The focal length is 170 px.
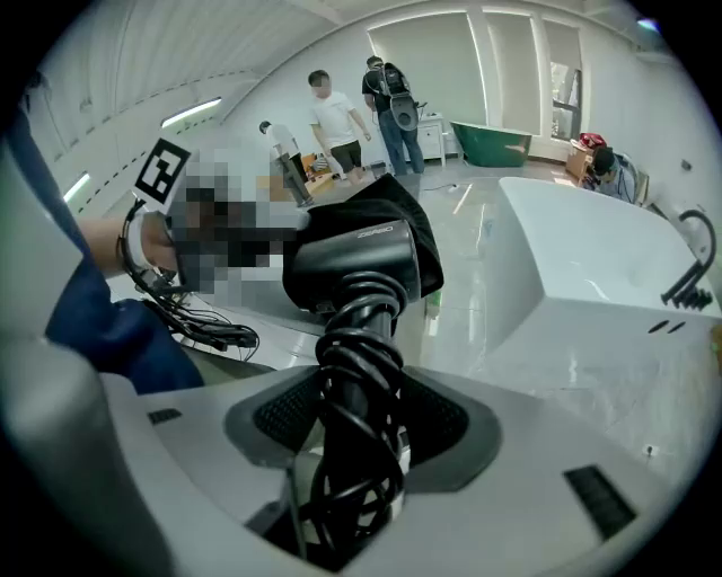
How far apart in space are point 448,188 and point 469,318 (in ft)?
5.60

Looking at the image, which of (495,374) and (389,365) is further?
(495,374)

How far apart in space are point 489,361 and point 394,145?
2568mm

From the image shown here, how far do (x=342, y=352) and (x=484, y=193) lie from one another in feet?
7.67

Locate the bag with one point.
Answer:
(426, 250)

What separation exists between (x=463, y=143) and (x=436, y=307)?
2.74 meters

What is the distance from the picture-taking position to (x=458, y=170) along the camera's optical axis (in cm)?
207.2

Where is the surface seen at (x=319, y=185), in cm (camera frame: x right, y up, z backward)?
(-52.3, 127.1, -196.3)

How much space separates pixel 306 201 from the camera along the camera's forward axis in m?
0.56

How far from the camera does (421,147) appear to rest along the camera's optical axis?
7.175ft

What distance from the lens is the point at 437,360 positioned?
0.82 meters

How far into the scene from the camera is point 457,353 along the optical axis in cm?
80.1

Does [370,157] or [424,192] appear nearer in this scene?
[424,192]

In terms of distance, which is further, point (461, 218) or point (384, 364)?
point (461, 218)

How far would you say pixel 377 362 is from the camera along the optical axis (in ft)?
0.32

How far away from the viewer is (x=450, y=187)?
5.885 ft

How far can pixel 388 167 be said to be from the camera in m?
2.65

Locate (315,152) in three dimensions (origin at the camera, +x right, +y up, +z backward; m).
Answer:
(-1.009, 2.937, -3.156)
